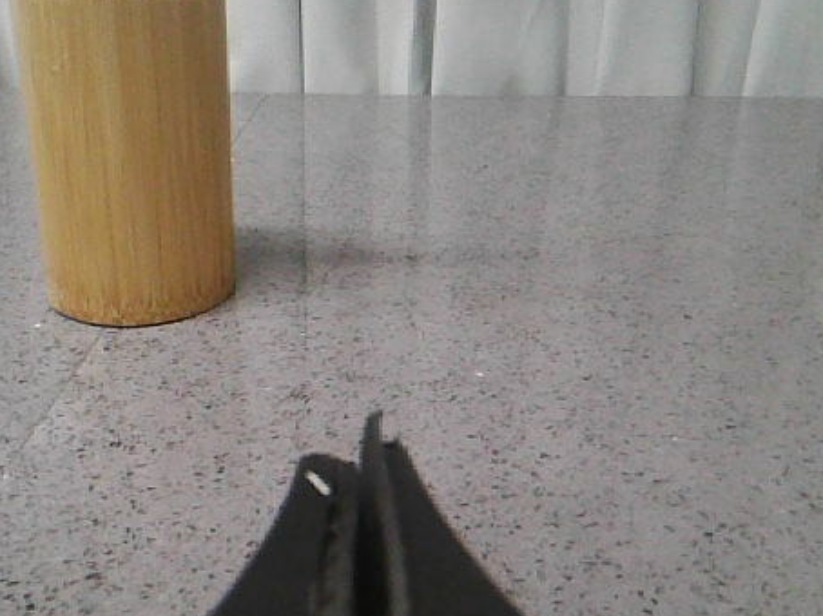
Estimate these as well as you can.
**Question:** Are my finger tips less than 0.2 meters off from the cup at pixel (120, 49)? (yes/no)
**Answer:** no

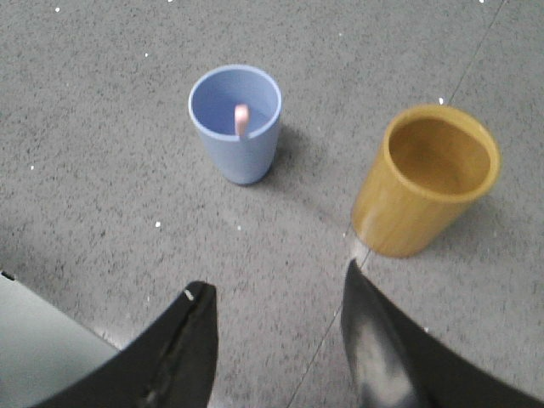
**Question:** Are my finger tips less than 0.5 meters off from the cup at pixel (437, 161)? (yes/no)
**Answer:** yes

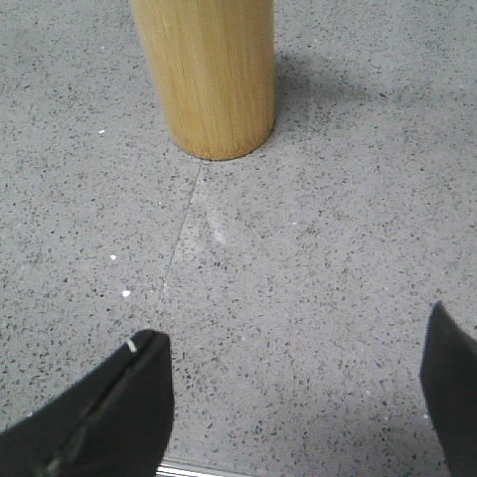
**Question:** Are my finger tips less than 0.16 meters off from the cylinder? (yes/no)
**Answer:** no

